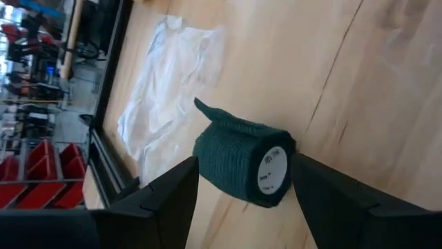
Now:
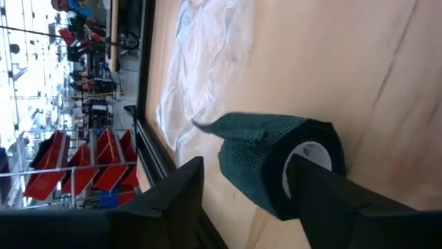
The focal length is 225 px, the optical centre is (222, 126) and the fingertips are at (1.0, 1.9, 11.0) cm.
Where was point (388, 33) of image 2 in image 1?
[319, 72]
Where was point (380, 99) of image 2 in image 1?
[313, 120]
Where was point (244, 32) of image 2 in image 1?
[215, 59]
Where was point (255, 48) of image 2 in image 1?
[223, 73]
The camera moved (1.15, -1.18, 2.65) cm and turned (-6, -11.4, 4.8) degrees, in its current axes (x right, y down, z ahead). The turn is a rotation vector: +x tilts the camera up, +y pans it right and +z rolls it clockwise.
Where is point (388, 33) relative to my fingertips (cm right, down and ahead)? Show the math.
In image 1: (319, 72)
Lens distortion: small, but the shift is too small to rely on once the turn is undone
Estimated depth ≈ 10.6 cm
Right of the camera = (x − centre x) × depth ÷ focal length = (388 − 222) × 10.6 ÷ 225 = 7.8 cm
Down from the camera = (y − centre y) × depth ÷ focal length = (33 − 126) × 10.6 ÷ 225 = -4.4 cm
From the fingertips = (right, down, depth) − fingertips = (7.8, -4.4, 10.6) − (1.0, 1.9, 11.0) = (6.8, -6.3, -0.4) cm
Between the fingers? no
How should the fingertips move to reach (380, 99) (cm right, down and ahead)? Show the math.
In image 1: (313, 120)
Lens distortion: small
With the camera's turn undone = (313, 120) rotated by (6, 11.4, -4.8) degrees = (370, 84)
Disparity in y = 84 − 99 = -15 px
Pixels from centre = 84 − 126 = -42 px
Depth = (focal length × move down − pixels from centre × move ahead) ÷ disparity = (225 × (-1.18) − (-42) × 2.65) ÷ (-15) = (-265.5 − (-111.3)) ÷ (-15) = -154.2 ÷ (-15) = 10.3 cm
Right of the camera = (x − centre x) × depth ÷ focal length = (380 − 222) × 10.3 ÷ 225 = 7.2 cm
Down from the camera = (y − centre y) × depth ÷ focal length = (99 − 126) × 10.3 ÷ 225 = -1.2 cm
From the fingertips = (right, down, depth) − fingertips = (7.2, -1.2, 10.3) − (1.0, 1.9, 11.0) = (6.2, -3.1, -0.7) cm
Between the fingers? no
